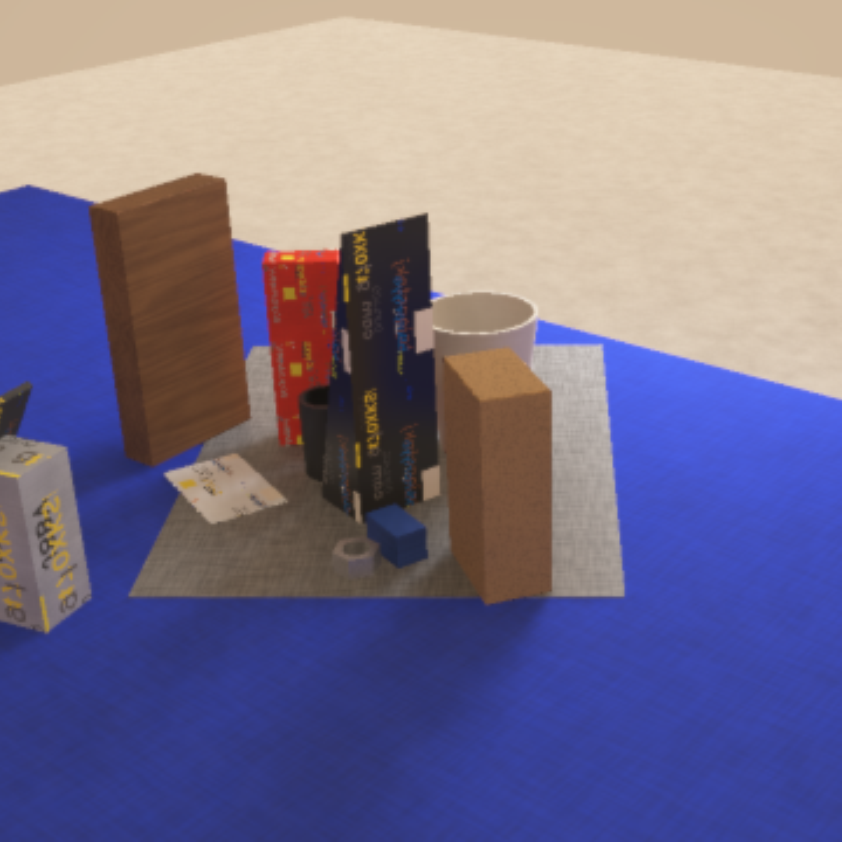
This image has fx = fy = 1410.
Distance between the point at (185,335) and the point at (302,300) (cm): 8.7 cm
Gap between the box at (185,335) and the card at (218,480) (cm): 1.4 cm
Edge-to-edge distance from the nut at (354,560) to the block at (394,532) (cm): 0.5 cm
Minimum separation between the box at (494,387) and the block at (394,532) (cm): 1.6 cm
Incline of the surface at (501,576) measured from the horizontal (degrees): 90 degrees
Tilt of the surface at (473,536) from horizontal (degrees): 90 degrees
